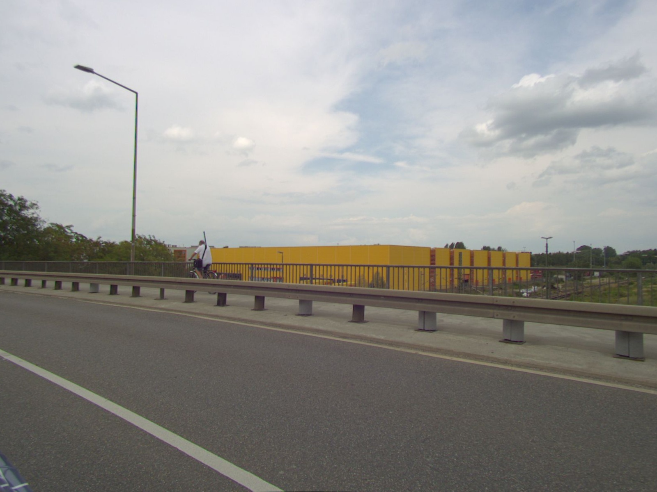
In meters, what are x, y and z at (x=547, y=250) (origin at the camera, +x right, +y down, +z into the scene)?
(24.19, 0.49, 46.29)

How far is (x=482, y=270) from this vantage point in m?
9.09

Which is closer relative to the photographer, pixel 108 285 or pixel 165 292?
pixel 165 292

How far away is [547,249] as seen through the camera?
46283 millimetres

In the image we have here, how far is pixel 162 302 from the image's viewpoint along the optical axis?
32.6 feet

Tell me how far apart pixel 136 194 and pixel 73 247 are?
36.5 metres

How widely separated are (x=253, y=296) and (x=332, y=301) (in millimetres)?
2307

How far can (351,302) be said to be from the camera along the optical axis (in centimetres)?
932

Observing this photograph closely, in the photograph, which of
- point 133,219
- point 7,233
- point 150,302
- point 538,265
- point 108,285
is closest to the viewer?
point 538,265

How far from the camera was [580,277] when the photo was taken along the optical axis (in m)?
7.88

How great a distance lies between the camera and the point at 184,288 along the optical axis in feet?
41.6

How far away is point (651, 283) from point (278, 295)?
759 cm

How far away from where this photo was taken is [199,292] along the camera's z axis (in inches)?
446

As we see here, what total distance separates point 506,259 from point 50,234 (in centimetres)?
4515

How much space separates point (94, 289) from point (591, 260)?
44.4 ft

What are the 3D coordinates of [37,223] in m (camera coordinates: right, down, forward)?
(-28.71, -2.16, 39.20)

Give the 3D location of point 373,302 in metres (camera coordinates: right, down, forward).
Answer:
(0.99, 1.24, 9.25)

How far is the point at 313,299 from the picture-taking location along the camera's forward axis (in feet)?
32.3

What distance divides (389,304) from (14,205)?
4601 cm

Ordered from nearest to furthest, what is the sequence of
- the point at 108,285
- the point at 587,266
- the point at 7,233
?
1. the point at 587,266
2. the point at 108,285
3. the point at 7,233

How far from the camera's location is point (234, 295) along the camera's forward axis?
10624 millimetres

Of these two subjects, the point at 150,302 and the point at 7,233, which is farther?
the point at 7,233

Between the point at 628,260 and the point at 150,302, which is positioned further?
the point at 150,302
